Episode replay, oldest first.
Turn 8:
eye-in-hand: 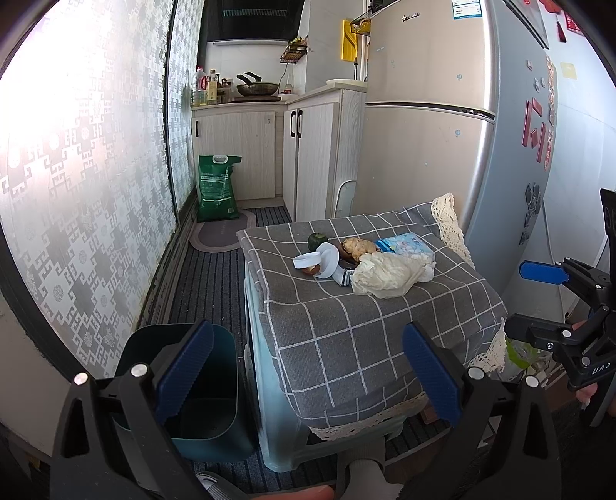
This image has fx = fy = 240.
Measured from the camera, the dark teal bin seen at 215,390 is 48.7 cm away.
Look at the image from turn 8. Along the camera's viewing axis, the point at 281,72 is 145.2 cm out.
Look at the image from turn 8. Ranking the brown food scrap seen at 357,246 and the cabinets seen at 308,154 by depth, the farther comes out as the cabinets.
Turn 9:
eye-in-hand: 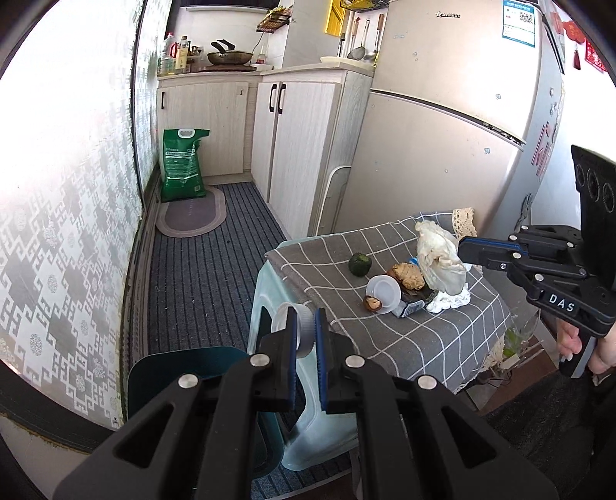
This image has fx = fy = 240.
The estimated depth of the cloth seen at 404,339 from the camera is 19.8 cm.
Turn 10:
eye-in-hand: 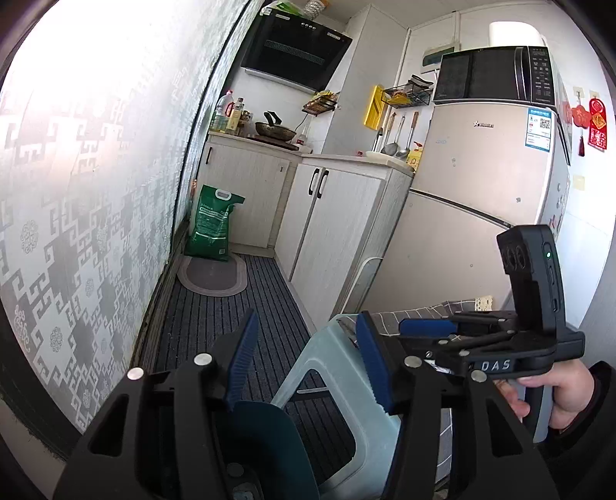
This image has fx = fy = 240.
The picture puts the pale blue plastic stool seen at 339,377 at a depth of 27.7 cm.
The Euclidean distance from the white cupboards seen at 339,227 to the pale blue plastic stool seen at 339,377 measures 63.0 cm.
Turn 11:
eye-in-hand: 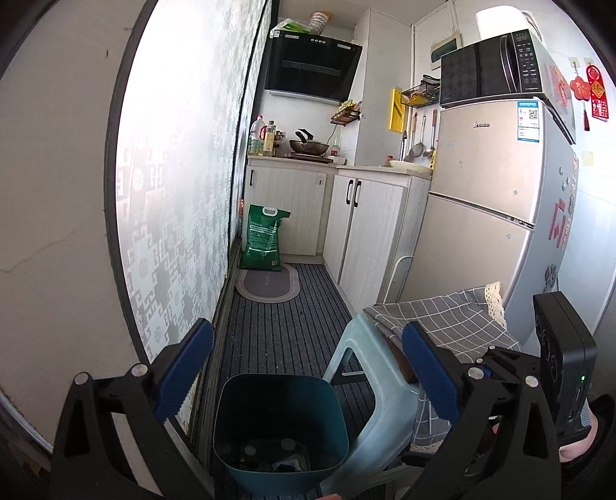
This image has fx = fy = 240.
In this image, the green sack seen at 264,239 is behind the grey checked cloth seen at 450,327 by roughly 111.2 cm.
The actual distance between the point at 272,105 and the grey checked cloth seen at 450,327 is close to 198.0 cm.
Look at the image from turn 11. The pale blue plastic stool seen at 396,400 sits 26.9 cm from the camera.
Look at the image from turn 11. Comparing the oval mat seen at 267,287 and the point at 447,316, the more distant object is the oval mat seen at 267,287.
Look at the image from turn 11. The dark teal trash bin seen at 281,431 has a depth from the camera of 49.7 cm.
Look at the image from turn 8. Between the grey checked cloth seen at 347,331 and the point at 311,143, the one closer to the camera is the grey checked cloth seen at 347,331.
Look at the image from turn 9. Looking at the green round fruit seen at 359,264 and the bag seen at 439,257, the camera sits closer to the bag.
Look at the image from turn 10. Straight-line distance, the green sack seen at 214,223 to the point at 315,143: 88.9 cm.
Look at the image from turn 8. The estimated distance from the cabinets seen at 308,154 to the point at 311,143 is 5.6 cm.
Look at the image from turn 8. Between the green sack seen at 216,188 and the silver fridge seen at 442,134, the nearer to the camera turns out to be the silver fridge.
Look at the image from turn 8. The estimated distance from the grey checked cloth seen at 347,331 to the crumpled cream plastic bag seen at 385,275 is 6.9 cm.
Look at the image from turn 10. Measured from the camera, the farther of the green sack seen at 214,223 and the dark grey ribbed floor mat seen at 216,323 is the green sack.
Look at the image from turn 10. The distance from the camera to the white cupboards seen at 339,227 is 84.6 cm.
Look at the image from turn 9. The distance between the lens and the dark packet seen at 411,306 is 22.5 cm.
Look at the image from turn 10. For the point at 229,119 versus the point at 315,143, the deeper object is the point at 315,143.
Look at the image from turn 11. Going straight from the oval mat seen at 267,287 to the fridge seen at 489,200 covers 116.2 cm.
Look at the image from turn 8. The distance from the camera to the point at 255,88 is 128.9 cm.
